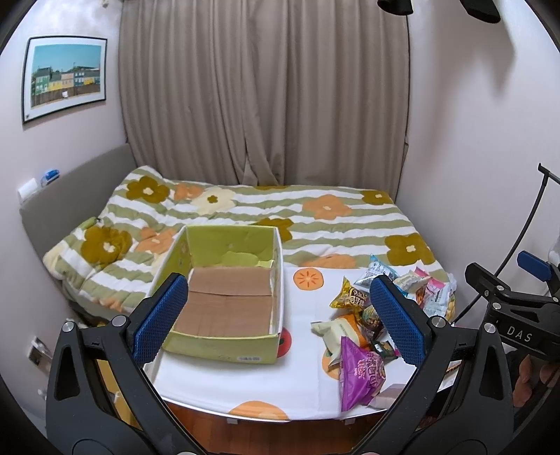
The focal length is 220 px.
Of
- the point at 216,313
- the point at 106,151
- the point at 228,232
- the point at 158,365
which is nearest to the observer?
the point at 158,365

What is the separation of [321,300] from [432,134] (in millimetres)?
1132

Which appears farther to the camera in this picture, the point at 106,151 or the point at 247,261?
the point at 106,151

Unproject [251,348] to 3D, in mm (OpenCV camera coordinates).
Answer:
(-47, 220, 313)

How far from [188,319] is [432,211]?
4.200ft

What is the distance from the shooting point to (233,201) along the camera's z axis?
4.379 feet

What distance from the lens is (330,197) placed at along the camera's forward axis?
1385mm

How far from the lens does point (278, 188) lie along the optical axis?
147.8 centimetres

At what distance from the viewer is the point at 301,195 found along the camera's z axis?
4.606 ft

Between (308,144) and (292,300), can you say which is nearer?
(292,300)

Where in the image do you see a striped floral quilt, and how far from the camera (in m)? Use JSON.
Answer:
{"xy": [280, 213], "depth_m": 1.256}

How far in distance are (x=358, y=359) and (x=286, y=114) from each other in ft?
4.463

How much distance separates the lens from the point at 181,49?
3.192ft

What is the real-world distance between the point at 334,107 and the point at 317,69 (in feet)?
0.890

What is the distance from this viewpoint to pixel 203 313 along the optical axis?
0.452 meters

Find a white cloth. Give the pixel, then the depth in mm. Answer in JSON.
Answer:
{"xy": [244, 381], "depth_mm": 322}

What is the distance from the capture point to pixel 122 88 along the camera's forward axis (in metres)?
1.031

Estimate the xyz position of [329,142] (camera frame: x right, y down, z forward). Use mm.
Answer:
(335, -495, 1343)

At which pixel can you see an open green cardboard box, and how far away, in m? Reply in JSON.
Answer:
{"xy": [228, 346], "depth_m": 0.309}

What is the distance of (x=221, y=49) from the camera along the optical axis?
0.989m
